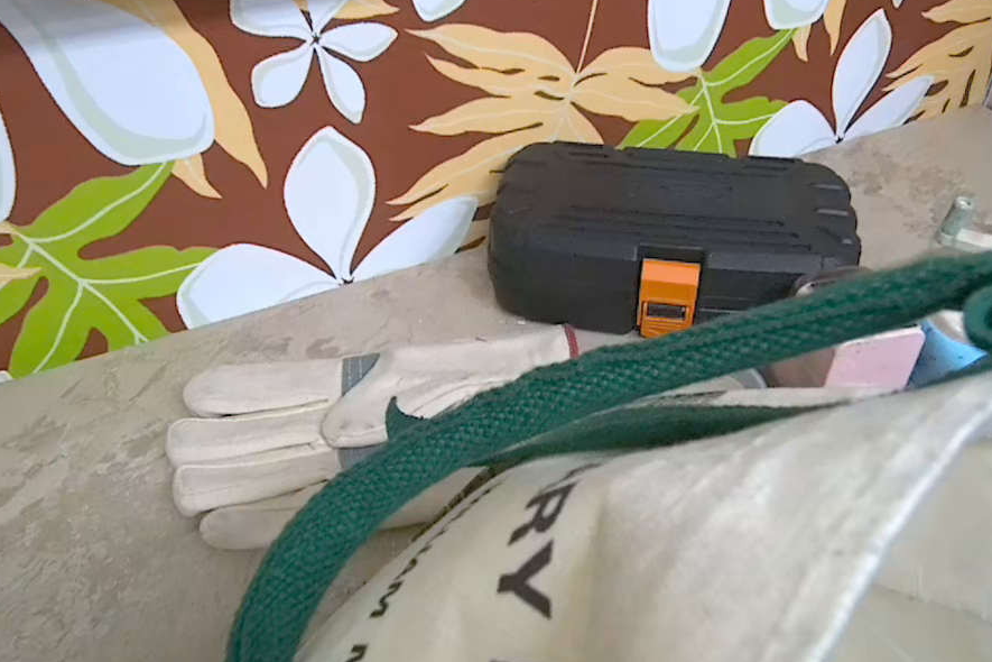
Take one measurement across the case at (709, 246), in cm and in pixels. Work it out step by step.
Physical size ≈ 23.5 cm
Edges: (489, 232), (860, 256)
Size in the image = √((860 − 489)² + (256 − 232)²) = 372 px
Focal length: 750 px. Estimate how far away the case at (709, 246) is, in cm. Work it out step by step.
Distance from the camera = focal length × physical size ÷ size in the image = 750 × 23.5 ÷ 372 = 47.4 cm
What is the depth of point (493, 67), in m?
0.53
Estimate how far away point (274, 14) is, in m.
0.44
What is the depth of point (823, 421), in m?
0.09
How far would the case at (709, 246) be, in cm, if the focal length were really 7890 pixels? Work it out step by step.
Distance from the camera = focal length × physical size ÷ size in the image = 7890 × 23.5 ÷ 372 = 498.4 cm
